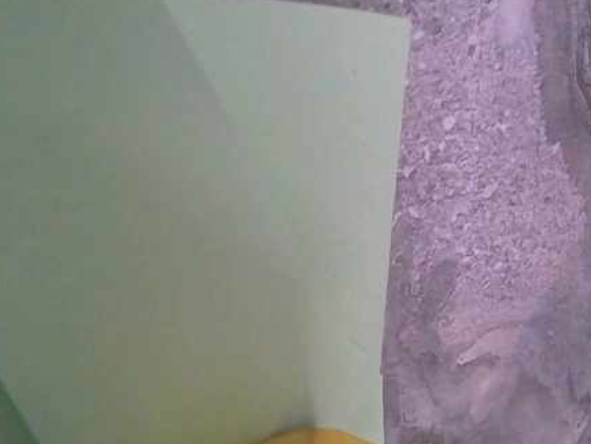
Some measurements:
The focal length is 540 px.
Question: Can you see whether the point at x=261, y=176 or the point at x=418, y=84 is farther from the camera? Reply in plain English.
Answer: Of the point at x=261, y=176 and the point at x=418, y=84, the one sitting further away is the point at x=418, y=84.

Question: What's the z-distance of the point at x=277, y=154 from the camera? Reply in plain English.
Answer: Looking through the camera, the point at x=277, y=154 is about 2.8 in away.

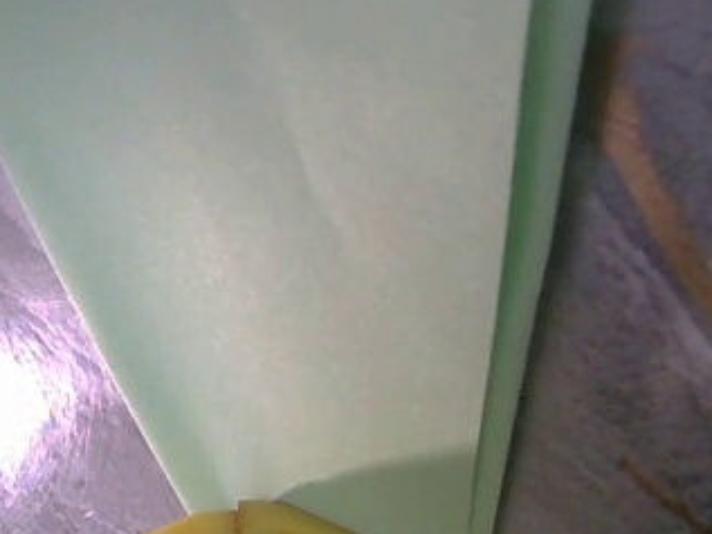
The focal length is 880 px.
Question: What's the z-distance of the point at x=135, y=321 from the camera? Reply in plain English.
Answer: Looking through the camera, the point at x=135, y=321 is about 3.8 in away.

